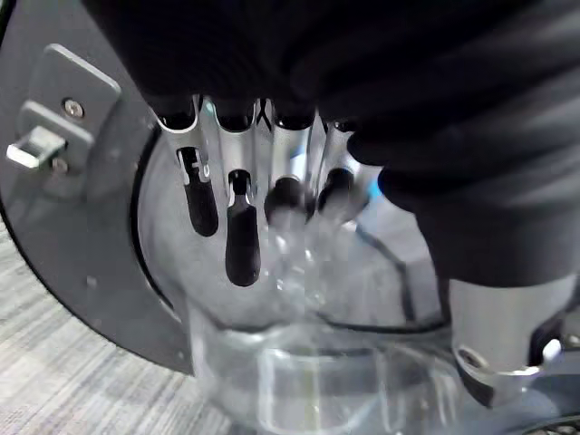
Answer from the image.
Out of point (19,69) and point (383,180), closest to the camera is point (383,180).
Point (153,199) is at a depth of 22.0 cm.
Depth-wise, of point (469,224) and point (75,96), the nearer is point (469,224).
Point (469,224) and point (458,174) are 1.4 cm apart.
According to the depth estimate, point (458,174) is 5.9 cm from the camera.
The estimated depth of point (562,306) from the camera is 6.6 cm.
